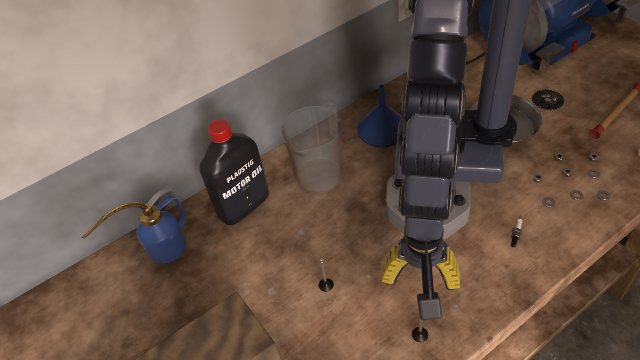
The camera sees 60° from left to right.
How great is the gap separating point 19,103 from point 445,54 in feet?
2.196

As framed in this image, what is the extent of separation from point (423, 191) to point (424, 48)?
14.5cm

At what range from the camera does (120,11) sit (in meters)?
0.870

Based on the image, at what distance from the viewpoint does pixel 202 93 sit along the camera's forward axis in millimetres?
1058

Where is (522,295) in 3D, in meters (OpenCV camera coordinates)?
(0.350, 0.200, 0.964)

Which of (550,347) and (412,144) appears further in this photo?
(550,347)

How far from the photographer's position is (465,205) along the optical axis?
3.432 feet

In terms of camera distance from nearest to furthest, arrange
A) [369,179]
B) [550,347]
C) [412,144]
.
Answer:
[412,144], [369,179], [550,347]

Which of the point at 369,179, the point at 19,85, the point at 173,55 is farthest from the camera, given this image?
the point at 369,179

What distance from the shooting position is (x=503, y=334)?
937 millimetres

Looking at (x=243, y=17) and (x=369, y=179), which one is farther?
(x=369, y=179)

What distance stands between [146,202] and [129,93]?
0.258m

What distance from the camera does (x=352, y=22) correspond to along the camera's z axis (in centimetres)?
118.8

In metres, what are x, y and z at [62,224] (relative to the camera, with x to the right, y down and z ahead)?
(-0.479, 0.083, 1.038)

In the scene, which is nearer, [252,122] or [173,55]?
[173,55]

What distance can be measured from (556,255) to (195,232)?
27.16 inches

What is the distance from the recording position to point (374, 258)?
3.424 feet

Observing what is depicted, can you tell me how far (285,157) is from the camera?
124.0 centimetres

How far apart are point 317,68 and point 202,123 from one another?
281 millimetres

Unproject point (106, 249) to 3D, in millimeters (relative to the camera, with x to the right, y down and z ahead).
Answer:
(-429, 140, 1121)

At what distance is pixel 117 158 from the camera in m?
1.027

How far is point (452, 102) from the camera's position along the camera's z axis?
1.742ft

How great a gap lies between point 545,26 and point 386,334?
2.487 feet
